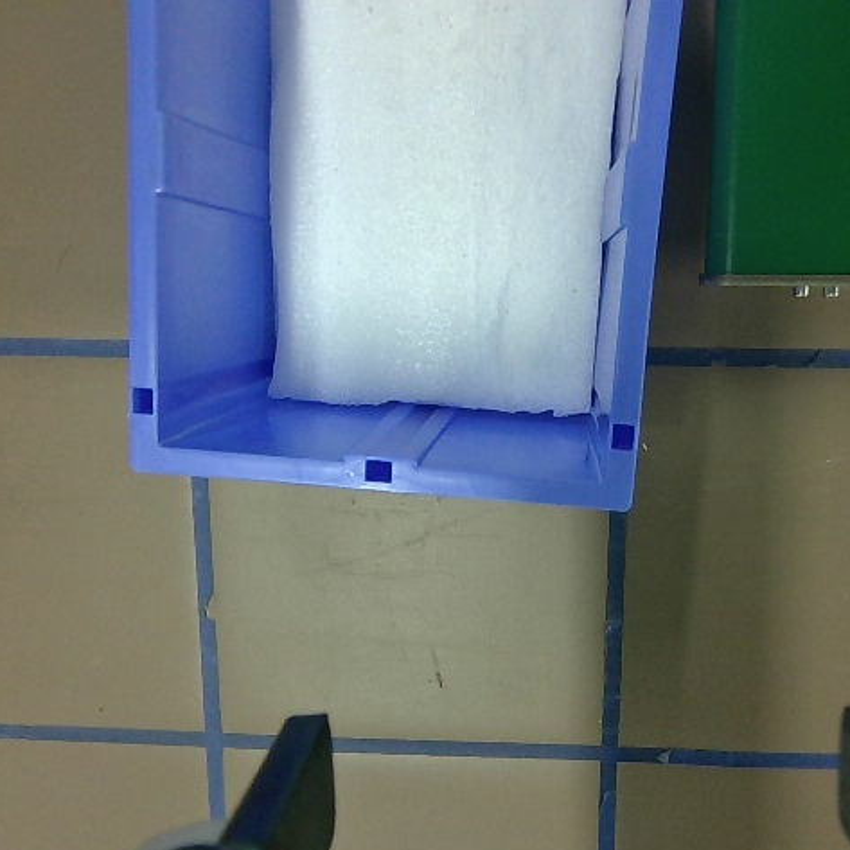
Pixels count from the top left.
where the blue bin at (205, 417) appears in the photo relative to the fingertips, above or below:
above
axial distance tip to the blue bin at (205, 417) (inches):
8.2
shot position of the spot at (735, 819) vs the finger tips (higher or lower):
lower
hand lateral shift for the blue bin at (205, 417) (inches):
5.9 to the left
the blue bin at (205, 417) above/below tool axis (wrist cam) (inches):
1.6 up
